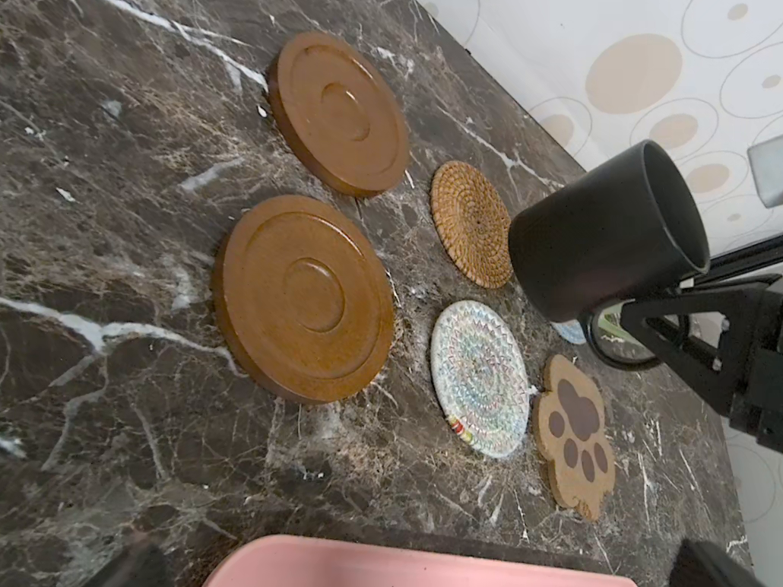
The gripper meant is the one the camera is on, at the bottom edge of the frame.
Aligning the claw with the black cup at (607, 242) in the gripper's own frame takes 0.120 m to the right and 0.033 m down.
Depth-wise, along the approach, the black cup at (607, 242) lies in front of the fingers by 0.232 m.
